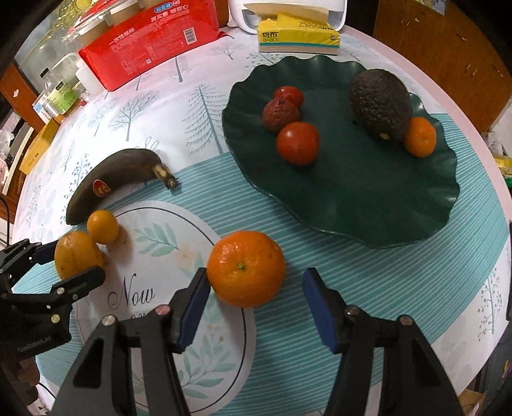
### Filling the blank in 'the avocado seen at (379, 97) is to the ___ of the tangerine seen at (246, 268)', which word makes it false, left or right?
left

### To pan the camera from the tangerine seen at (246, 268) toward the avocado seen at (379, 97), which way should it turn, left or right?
right

